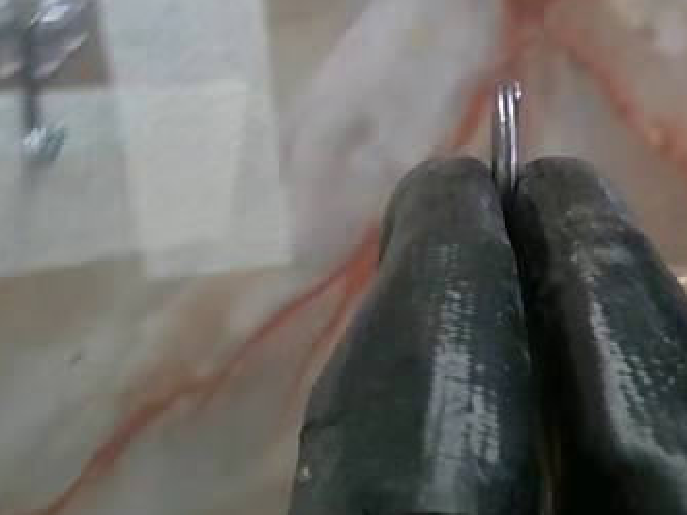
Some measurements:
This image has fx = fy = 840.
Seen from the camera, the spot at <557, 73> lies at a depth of 0.22 m.
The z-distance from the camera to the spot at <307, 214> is 0.18 m.
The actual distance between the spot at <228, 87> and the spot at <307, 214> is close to 0.03 m.
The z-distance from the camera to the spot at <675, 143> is 0.25 m.
